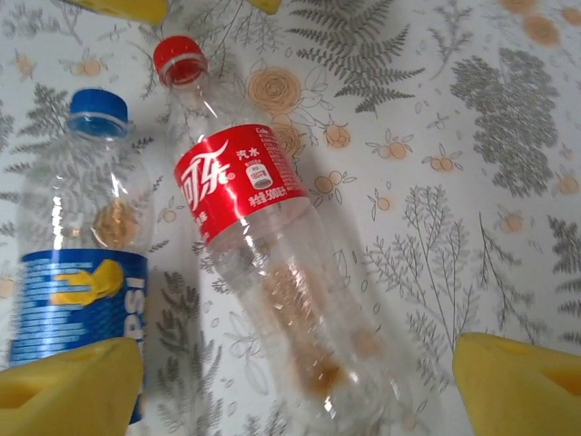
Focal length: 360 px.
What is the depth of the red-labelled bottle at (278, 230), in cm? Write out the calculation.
Actual span ≈ 6.0 cm
Edges: (214, 263), (316, 212)
Apparent span = √((316 − 214)² + (263 − 212)²) = 114 px
Distance from the camera = focal length × actual span / apparent span = 360 × 6.0 / 114 = 18.9 cm
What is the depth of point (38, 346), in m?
0.144
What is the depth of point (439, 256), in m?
0.234
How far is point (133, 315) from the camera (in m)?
0.168
